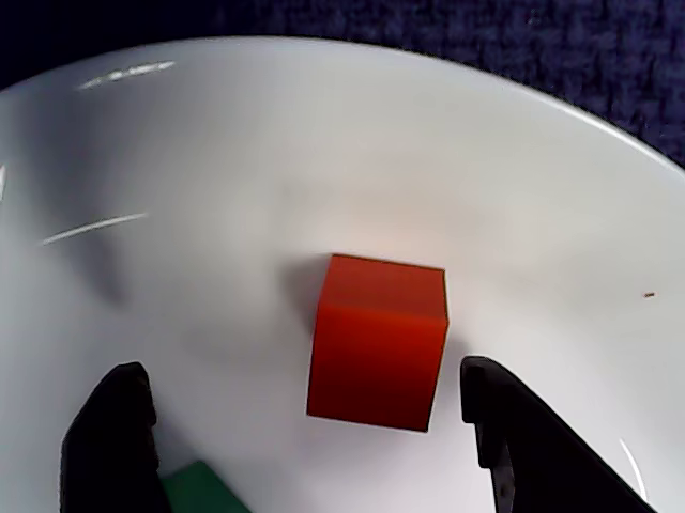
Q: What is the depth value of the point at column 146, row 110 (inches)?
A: 3
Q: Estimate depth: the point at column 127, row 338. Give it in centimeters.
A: 10
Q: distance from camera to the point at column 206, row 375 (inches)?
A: 4
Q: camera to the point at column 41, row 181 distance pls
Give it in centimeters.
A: 8
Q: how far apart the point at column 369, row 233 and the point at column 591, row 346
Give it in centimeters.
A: 5
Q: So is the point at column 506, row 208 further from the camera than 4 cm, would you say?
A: yes
